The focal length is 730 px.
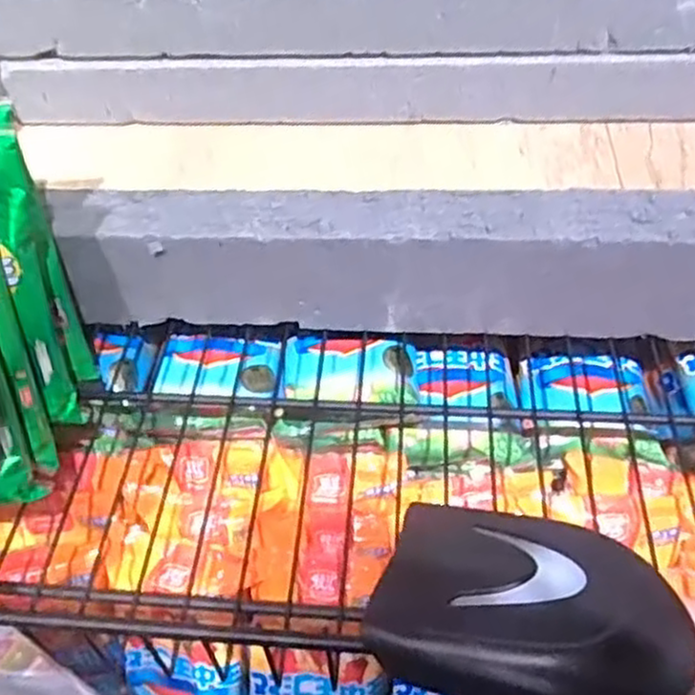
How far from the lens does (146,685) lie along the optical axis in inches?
22.53

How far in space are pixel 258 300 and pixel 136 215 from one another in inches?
4.05

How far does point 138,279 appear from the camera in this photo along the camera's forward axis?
519 millimetres

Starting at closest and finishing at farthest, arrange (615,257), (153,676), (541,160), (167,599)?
(167,599), (615,257), (541,160), (153,676)

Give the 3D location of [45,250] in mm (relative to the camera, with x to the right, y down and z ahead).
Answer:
(-198, -63, 476)

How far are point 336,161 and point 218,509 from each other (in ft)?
0.900

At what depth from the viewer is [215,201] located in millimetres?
500

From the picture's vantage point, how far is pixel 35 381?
47.1 centimetres

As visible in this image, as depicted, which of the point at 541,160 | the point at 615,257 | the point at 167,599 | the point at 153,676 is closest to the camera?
the point at 167,599

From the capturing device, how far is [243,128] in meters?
0.552

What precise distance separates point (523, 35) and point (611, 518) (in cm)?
34.4

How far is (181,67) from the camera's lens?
20.89 inches

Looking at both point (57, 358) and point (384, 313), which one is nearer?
point (57, 358)

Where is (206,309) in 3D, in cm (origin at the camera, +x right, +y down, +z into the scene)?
(-10.6, -2.9, 54.5)

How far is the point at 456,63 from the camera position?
1.676 ft

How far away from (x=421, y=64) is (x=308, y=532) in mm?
351

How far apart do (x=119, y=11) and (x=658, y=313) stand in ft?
1.394

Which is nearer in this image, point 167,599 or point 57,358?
point 167,599

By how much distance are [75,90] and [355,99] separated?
8.26 inches

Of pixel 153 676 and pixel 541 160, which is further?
pixel 153 676

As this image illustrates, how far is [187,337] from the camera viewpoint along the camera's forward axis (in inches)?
24.00

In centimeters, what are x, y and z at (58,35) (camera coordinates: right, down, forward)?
(-20.6, -22.2, 52.0)

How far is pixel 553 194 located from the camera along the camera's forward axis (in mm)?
482
